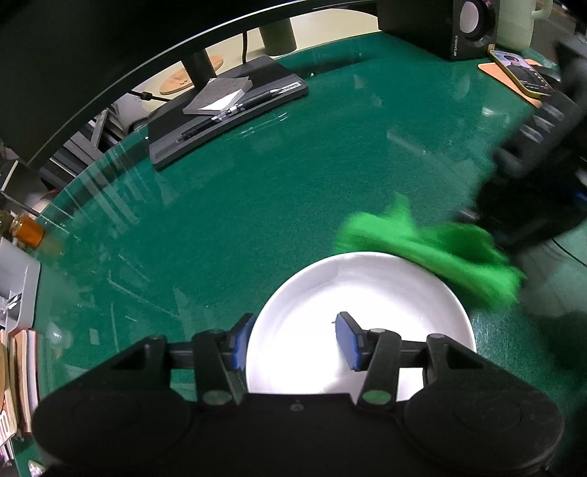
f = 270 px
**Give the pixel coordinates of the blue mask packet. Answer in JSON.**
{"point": null}

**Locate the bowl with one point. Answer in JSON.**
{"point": [361, 294]}

